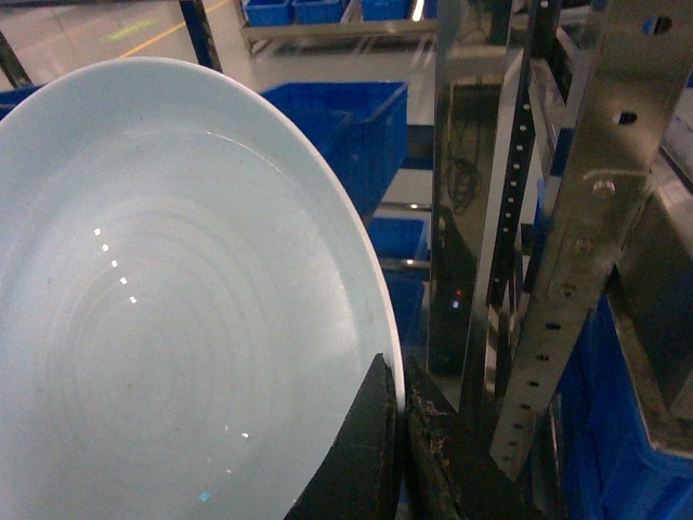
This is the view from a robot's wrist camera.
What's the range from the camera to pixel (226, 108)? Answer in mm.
About 111 mm

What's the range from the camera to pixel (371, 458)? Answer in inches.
About 2.7 in

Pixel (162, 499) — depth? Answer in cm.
About 12.4 cm

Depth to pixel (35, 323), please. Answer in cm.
About 14.3 cm

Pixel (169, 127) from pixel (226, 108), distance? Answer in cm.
About 2.7 cm

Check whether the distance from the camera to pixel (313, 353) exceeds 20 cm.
No

